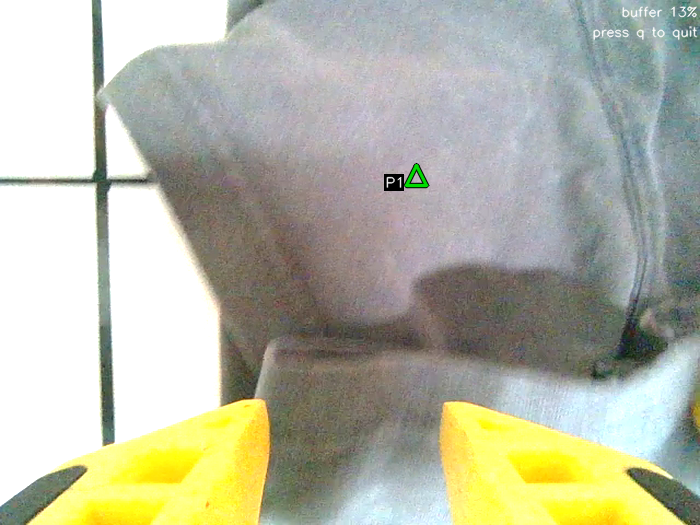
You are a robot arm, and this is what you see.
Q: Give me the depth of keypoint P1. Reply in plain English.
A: Roughly 14.6 centimeters from the viewpoint.
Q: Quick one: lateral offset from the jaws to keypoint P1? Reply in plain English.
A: Looks like 2.1 centimeters to the right.
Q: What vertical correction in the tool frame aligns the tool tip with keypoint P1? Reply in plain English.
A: Offset is 3.5 centimeters up.
